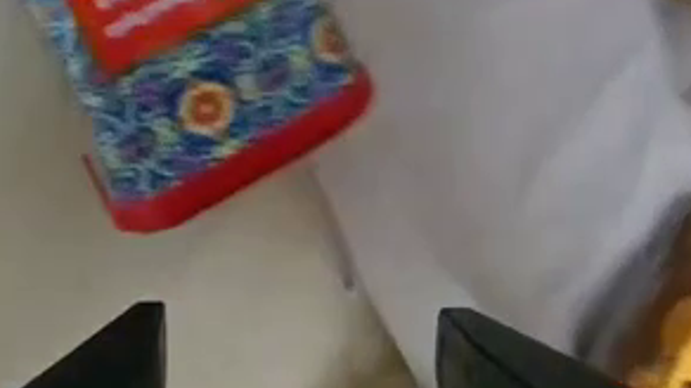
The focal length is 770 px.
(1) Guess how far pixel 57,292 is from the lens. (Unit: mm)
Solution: 170 mm
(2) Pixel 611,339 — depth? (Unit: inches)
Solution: 8.4 in
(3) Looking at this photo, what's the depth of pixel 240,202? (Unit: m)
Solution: 0.184 m
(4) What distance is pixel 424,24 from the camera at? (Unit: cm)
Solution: 16.8 cm
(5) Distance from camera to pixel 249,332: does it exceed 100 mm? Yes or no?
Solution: yes
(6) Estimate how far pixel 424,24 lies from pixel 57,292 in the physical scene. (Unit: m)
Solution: 0.102 m
